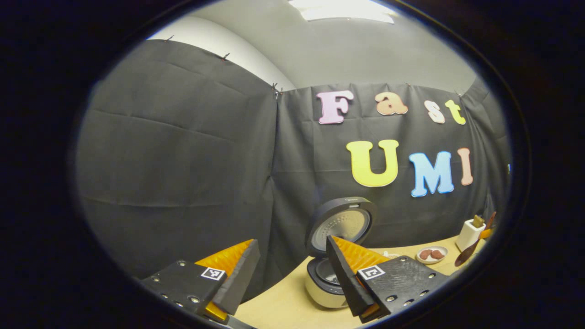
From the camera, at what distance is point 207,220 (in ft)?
2.03

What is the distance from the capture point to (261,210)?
3.132 feet

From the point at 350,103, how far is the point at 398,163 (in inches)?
24.89

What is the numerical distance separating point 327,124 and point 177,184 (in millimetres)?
1040

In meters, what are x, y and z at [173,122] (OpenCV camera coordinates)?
(-0.588, -0.244, 0.509)

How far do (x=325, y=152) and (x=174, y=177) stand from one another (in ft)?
2.98

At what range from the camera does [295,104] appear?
1200mm

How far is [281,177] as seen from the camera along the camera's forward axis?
1.06 meters

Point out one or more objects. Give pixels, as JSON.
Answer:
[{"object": "cooker", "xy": [327, 278]}, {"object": "holder", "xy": [470, 234]}]

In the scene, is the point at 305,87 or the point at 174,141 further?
the point at 305,87

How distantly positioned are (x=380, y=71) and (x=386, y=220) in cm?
314.5

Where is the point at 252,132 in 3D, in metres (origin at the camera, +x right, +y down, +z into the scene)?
(-0.299, -0.277, 1.005)

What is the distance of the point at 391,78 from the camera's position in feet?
6.65

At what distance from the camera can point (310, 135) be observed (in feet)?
3.44

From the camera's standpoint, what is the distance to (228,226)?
72.2 centimetres

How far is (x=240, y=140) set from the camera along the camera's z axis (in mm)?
904

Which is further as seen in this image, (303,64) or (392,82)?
(303,64)

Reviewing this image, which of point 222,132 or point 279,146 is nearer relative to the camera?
point 222,132
